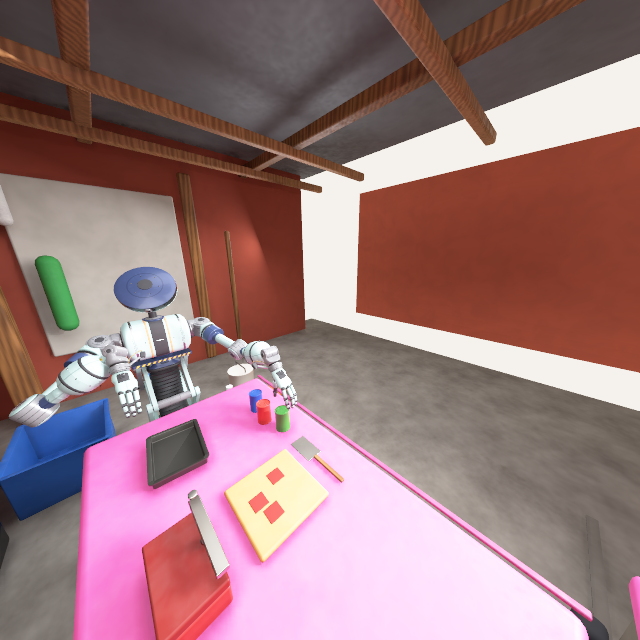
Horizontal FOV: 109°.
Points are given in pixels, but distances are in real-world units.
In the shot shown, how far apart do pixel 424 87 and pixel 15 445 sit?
13.911 ft

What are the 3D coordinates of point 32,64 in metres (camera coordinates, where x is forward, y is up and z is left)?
(1.283, 1.452, 1.634)

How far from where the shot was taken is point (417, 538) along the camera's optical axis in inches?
25.81

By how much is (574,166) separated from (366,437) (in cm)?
445.0

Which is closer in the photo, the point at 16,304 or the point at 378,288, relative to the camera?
the point at 16,304

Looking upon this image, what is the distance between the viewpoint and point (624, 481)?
159.8cm

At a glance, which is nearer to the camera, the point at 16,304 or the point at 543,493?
the point at 543,493

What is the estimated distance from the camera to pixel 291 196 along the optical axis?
4084mm

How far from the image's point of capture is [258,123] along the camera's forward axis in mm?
2517

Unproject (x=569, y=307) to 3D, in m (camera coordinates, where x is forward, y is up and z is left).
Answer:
(3.334, 0.185, -3.686)

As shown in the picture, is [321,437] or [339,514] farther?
[321,437]

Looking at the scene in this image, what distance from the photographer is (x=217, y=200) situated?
326.2cm

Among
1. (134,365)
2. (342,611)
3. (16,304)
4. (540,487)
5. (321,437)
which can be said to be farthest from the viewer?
(16,304)

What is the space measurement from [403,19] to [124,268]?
3.241 metres

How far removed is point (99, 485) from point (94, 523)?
0.156 metres

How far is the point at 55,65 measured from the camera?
133.5 centimetres

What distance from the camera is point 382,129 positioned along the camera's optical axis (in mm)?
2677

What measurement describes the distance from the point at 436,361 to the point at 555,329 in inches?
76.85

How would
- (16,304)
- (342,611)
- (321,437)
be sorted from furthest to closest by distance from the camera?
(16,304), (321,437), (342,611)

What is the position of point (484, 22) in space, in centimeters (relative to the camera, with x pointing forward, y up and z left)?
(123.7, 163.0, -90.1)

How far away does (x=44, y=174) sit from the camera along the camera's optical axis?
7.148 feet

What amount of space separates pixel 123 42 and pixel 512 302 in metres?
5.345

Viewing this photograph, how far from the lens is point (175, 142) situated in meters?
2.811
